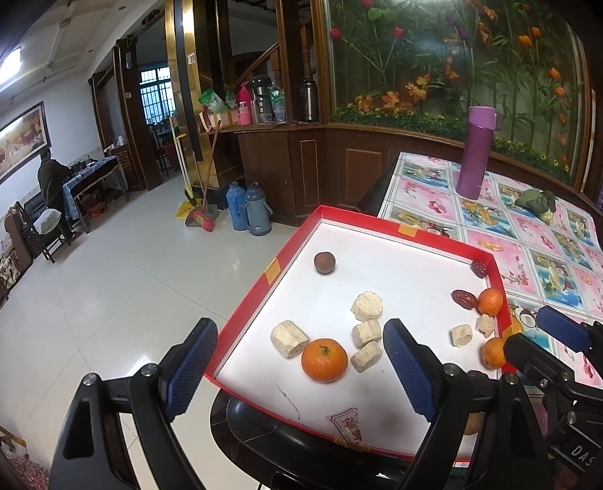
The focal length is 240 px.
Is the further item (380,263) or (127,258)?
(127,258)

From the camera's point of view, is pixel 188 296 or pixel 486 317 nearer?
pixel 486 317

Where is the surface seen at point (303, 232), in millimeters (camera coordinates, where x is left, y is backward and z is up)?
(-2, -293, 15)

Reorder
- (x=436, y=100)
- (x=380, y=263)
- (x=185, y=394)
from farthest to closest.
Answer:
(x=436, y=100) > (x=380, y=263) > (x=185, y=394)

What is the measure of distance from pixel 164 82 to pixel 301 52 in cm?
434.1

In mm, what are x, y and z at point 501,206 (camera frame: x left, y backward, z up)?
(-486, -419, 101)

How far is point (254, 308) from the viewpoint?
0.214m

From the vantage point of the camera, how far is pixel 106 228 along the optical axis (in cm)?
209.9

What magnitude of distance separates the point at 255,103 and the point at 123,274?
1.620 metres

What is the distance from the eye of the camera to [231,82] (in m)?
1.662

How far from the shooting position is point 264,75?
4.955ft

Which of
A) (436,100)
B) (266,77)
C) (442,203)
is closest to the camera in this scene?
(442,203)

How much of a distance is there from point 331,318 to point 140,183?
365.1 centimetres

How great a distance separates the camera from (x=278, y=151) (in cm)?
143.7

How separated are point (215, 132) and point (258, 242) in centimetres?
91.5

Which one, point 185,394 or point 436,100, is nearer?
point 185,394

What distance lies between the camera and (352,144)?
135.2cm

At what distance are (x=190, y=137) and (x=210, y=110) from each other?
38.0cm

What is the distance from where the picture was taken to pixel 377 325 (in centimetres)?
18.0

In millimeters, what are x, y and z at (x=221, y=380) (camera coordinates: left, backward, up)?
(67, -168, -113)

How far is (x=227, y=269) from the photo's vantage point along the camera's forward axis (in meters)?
1.449

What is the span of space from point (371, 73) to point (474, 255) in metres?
1.350

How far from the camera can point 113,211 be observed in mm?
2472
